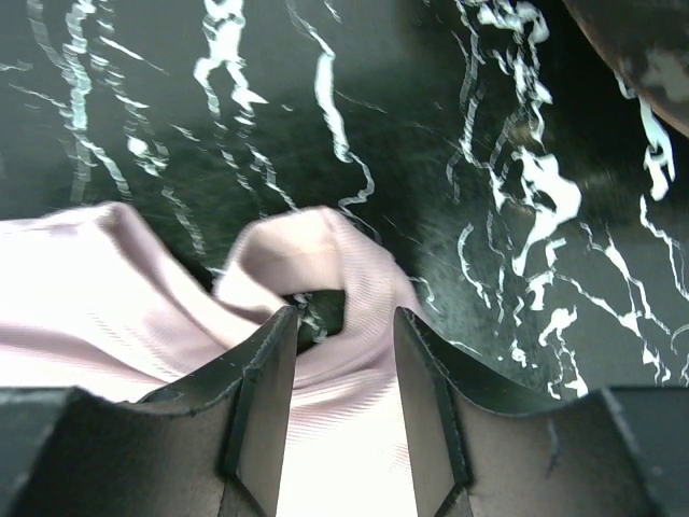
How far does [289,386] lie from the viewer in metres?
0.131

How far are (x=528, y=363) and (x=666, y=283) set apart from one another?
77 millimetres

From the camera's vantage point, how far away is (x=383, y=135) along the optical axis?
7.72 inches

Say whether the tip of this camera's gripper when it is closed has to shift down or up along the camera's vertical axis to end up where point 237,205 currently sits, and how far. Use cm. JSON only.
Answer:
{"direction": "up", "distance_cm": 4.7}

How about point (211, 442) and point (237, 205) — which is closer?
point (211, 442)

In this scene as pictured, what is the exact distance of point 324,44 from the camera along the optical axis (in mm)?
192

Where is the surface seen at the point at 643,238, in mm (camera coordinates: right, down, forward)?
(141, -12, 200)

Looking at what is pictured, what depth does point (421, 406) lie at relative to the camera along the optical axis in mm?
100

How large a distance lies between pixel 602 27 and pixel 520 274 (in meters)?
0.107

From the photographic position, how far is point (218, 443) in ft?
0.207

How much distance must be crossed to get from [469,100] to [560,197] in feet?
0.205

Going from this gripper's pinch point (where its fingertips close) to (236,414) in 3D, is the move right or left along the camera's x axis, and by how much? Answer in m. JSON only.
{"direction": "left", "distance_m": 0.018}

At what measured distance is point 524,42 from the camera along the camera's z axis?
19.1 cm

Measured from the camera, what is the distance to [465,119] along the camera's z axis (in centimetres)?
19.5

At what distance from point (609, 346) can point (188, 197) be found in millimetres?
217

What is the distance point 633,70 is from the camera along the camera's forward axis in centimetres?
16.7

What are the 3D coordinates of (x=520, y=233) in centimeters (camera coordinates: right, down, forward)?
(8.2, -1.4, 20.0)

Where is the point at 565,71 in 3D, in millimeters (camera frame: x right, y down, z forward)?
(100, -88, 192)

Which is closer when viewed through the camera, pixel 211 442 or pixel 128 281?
pixel 211 442

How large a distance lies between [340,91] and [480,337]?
0.442ft

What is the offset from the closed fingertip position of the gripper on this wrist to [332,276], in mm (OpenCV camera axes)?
(-6, -13, 53)

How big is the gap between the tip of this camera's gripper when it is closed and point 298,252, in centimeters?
6.0

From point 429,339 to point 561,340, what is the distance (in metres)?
0.127

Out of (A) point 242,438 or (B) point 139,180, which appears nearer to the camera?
(A) point 242,438

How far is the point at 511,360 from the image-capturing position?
8.13 inches
